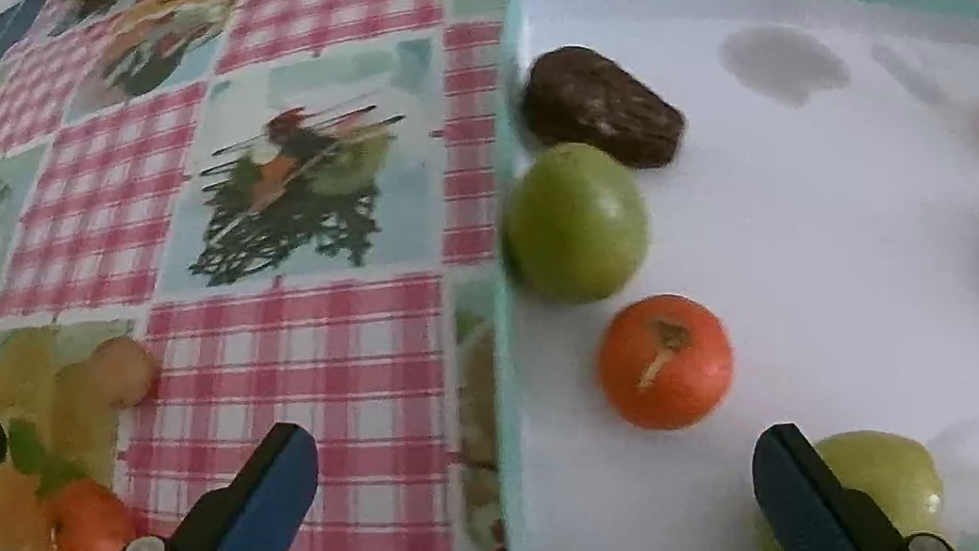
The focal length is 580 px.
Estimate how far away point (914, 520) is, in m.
0.108
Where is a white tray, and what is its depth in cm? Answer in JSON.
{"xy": [840, 225], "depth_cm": 18.1}
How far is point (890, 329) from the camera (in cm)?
16.3
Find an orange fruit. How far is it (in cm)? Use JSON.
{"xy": [662, 357], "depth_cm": 13.6}
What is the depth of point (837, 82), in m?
0.212
